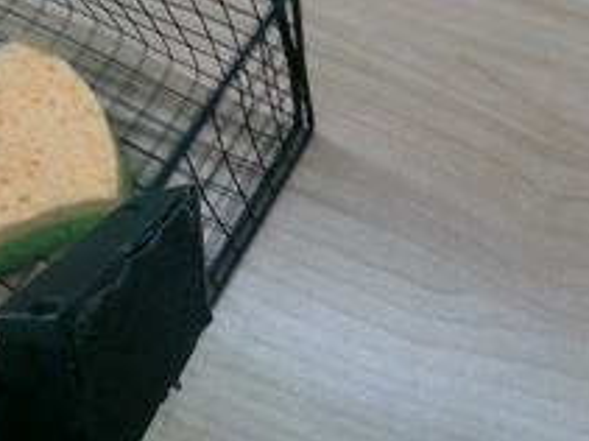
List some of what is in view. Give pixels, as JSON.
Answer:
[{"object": "basket wall", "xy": [269, 51]}]

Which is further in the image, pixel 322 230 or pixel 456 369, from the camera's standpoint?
pixel 322 230

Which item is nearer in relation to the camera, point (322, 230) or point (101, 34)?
point (322, 230)

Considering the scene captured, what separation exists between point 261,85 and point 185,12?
0.169 ft

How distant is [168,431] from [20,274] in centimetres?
7.4

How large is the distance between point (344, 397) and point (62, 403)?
13.5 centimetres

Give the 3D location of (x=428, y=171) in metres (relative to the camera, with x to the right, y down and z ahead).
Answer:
(0.050, -0.018, 0.221)

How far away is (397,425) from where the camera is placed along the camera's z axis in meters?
0.187

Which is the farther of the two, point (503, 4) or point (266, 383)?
point (503, 4)

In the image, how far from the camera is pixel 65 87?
0.713 ft

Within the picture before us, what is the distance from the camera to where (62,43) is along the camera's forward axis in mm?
261

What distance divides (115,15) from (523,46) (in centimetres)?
17.2

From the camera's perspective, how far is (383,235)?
213 millimetres

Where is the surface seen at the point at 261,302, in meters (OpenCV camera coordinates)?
(-0.010, 0.027, 0.209)

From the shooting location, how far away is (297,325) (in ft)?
0.670

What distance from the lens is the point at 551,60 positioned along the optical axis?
236mm

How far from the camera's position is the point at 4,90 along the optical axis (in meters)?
0.219

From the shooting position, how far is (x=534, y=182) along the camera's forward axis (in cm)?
21.4
